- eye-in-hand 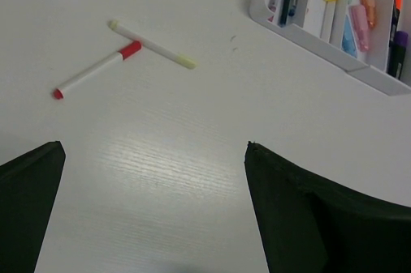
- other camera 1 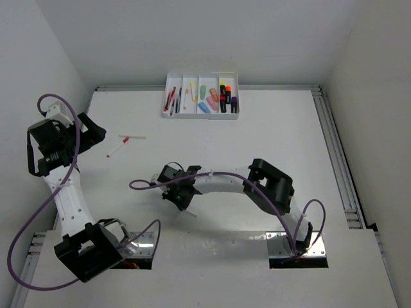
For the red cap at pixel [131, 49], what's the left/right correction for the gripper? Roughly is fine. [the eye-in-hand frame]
It comes to 3 cm to the left.
